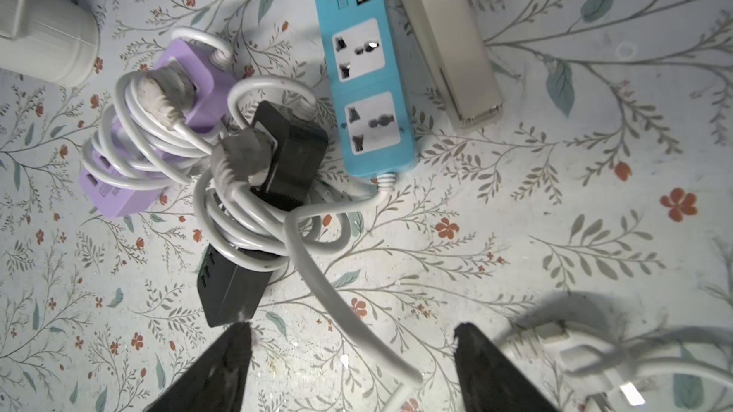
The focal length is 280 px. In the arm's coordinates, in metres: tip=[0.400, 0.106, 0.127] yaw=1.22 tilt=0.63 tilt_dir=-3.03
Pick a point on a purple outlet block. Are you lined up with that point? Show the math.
Purple outlet block: pixel (118, 203)
Going straight down, the gripper lands at: (405, 270)
Gap right in the picture ~ -0.236 m
Gap up in the picture ~ 0.043 m
Picture right, in the arm's axes = (cos(yaw), sin(yaw)) = (cos(1.22), sin(1.22)) = (0.344, 0.939)
Picture up, in the arm's axes = (-sin(yaw), cos(yaw)) = (-0.939, 0.344)
Move = gap right * picture right + gap up * picture up = -0.236 * (0.344, 0.939) + 0.043 * (-0.939, 0.344) = (-0.122, -0.207) m
Goal = tip + move = (0.400, 0.106) + (-0.122, -0.207) = (0.278, -0.101) m
Distance to move = sqrt((-0.122)**2 + (-0.207)**2) = 0.240 m
Lined up (within 0.02 m)? 0.240 >= 0.02, so no
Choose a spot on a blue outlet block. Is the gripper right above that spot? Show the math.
Blue outlet block: pixel (377, 139)
Going straight down, the gripper lands at: (405, 270)
Gap right in the picture ~ -0.013 m
Gap up in the picture ~ 0.086 m
Picture right, in the arm's axes = (cos(yaw), sin(yaw)) = (cos(1.22), sin(1.22)) = (0.344, 0.939)
Picture up, in the arm's axes = (-sin(yaw), cos(yaw)) = (-0.939, 0.344)
Move = gap right * picture right + gap up * picture up = -0.013 * (0.344, 0.939) + 0.086 * (-0.939, 0.344) = (-0.085, 0.017) m
Goal = tip + move = (0.400, 0.106) + (-0.085, 0.017) = (0.315, 0.123) m
Distance to move = sqrt((-0.085)**2 + 0.017**2) = 0.087 m
Lined up (within 0.02 m)? 0.087 >= 0.02, so no
